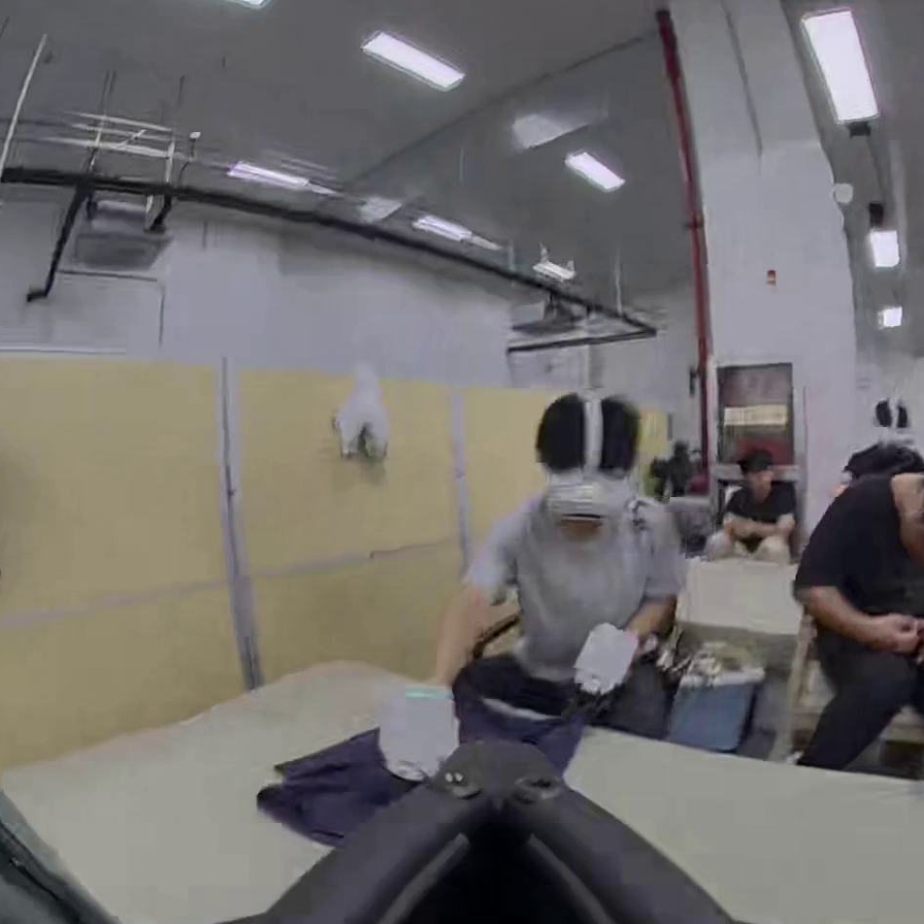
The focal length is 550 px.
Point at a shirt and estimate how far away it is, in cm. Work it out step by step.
Location: (573, 587)
Edge pixels: (520, 611), (658, 503)
Size in pixels = √((658 - 520)² + (611 - 503)²) = 175 px
True size ≈ 44.6 cm
Depth = focal length × true size / size in pixels = 550 × 44.6 / 175 = 140.2 cm
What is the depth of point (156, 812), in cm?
80.5
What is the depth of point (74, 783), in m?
0.843
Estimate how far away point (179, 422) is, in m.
1.395
